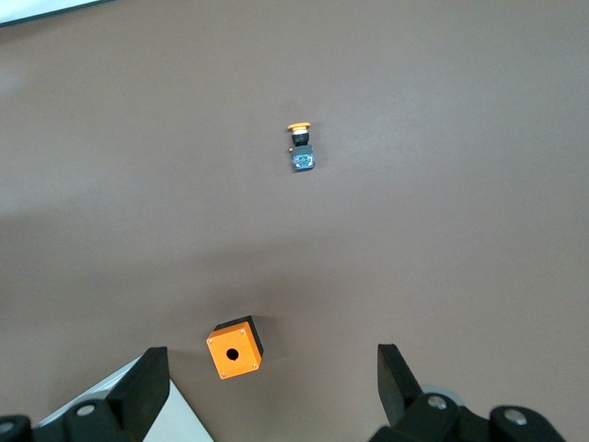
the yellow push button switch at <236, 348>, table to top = 0.06 metres
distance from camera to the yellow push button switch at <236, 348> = 0.61 metres
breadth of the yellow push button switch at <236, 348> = 0.09 metres
